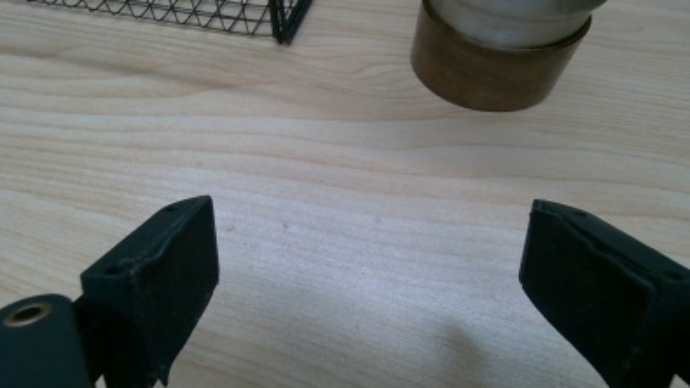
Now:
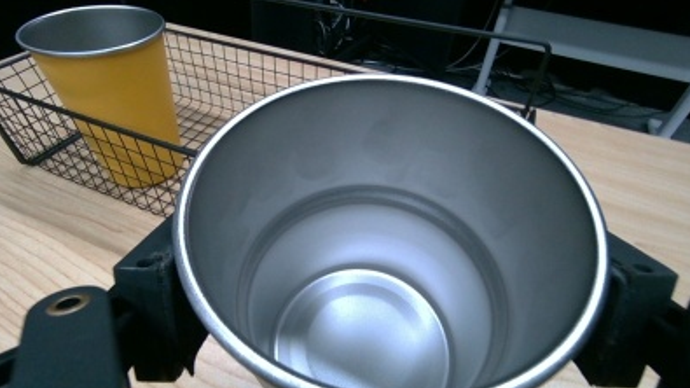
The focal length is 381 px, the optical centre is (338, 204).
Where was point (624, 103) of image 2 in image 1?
out of view
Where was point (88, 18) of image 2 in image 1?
out of view
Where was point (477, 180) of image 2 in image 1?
out of view
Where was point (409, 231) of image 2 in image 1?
out of view
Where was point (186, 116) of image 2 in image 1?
out of view
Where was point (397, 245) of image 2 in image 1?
out of view
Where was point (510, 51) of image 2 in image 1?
out of view
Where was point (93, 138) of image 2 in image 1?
out of view
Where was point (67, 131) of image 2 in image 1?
out of view
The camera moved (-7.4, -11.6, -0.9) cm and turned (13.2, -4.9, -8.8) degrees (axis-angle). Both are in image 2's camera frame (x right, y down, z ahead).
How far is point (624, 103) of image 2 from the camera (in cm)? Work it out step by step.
Match in image 1: out of view, so can't triangulate
Depth by eye ≈ 170.8 cm
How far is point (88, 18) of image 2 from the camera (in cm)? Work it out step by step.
Match in image 1: out of view, so can't triangulate
Depth by eye ≈ 27.0 cm
